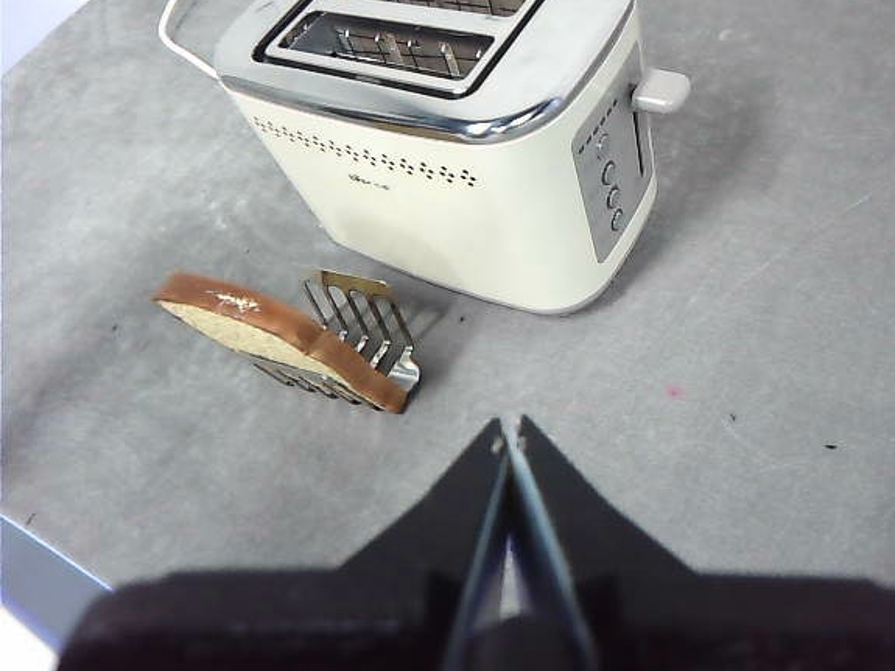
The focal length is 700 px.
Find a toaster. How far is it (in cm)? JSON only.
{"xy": [466, 178], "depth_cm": 36.8}
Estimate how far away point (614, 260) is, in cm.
45.7
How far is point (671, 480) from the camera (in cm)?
40.1
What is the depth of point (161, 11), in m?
0.874
